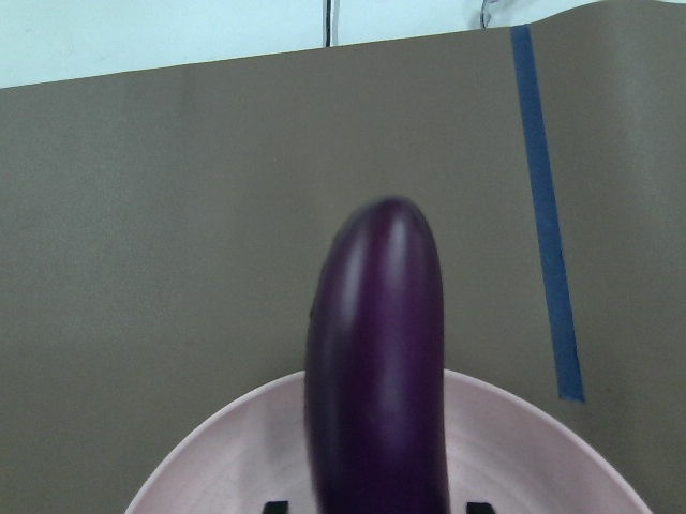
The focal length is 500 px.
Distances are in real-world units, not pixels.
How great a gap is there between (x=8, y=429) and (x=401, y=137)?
0.815 ft

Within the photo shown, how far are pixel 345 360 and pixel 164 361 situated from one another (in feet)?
0.398

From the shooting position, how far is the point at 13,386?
0.255 meters

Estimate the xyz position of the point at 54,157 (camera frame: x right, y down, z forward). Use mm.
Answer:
(-172, -61, 295)

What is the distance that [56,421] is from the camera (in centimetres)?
24.5

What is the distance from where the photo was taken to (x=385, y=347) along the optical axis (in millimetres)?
165

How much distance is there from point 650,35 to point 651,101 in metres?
0.038

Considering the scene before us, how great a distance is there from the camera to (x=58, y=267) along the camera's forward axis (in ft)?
0.892

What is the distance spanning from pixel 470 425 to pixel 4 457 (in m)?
0.224

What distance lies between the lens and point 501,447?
0.198 meters

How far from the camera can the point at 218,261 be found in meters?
0.257

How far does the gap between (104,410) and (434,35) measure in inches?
10.33

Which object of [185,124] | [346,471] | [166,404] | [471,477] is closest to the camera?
[346,471]

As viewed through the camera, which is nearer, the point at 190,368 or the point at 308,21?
the point at 190,368

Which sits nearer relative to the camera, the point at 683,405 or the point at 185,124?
the point at 683,405

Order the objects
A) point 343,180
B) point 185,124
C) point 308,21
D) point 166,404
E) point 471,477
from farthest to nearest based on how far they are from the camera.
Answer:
point 308,21, point 185,124, point 343,180, point 166,404, point 471,477

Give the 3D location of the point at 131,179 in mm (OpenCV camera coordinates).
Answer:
(-120, -46, 281)

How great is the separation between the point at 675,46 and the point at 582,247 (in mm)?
120

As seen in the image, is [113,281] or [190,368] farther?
[113,281]

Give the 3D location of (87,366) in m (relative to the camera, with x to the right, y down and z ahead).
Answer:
(-0.129, 0.054, 0.251)

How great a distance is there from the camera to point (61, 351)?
256mm

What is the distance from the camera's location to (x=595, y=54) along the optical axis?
0.841 feet

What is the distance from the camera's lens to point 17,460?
0.242m
